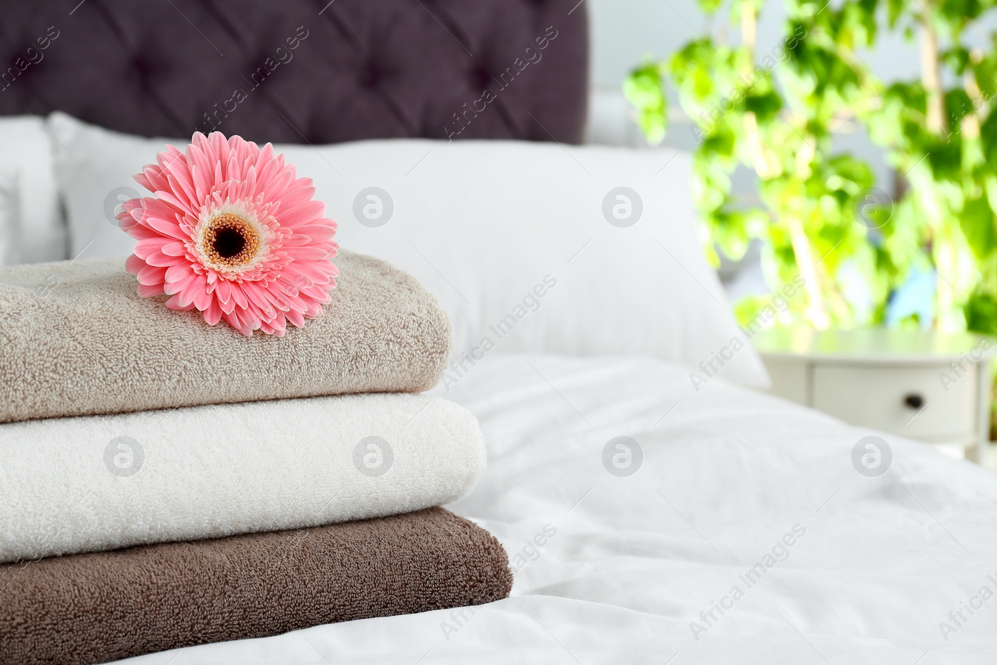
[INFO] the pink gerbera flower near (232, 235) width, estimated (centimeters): 9.2
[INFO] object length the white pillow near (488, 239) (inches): 21.9
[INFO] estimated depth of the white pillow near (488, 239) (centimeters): 95.4
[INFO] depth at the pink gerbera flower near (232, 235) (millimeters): 604
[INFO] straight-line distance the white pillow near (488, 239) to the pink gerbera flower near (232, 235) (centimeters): 37.3
